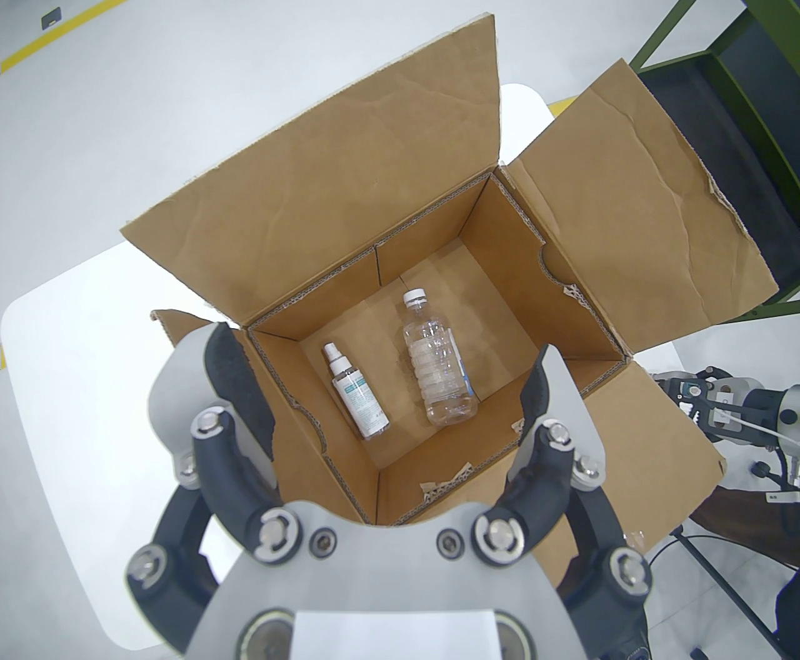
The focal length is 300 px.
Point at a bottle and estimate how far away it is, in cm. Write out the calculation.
Position in the image: (437, 367)
Edge pixels: (416, 289), (456, 422)
Apparent size = √((456 - 416)² + (422 - 289)²) = 139 px
Physical size ≈ 18.2 cm
Distance from the camera = focal length × physical size / apparent size = 300 × 18.2 / 139 = 39.3 cm
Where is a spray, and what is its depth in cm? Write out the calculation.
Position in the image: (355, 390)
Edge pixels: (327, 343), (379, 434)
Apparent size = √((379 - 327)² + (434 - 343)²) = 105 px
Physical size ≈ 13.9 cm
Distance from the camera = focal length × physical size / apparent size = 300 × 13.9 / 105 = 39.7 cm
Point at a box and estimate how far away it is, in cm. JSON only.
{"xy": [431, 219], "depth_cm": 31.6}
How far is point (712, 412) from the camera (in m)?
0.273
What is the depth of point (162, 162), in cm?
110.1
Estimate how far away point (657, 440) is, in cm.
24.6
